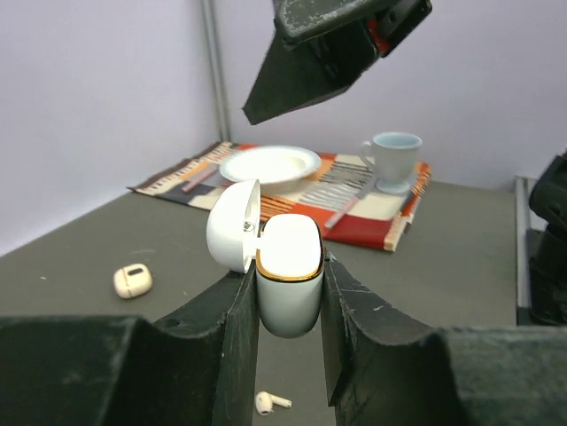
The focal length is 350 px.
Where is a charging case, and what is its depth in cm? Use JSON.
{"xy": [286, 248], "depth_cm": 11.7}
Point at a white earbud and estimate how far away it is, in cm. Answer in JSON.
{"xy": [264, 401], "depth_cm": 30.9}
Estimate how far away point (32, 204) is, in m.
0.595
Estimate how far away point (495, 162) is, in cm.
69.0
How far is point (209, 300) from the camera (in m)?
0.091
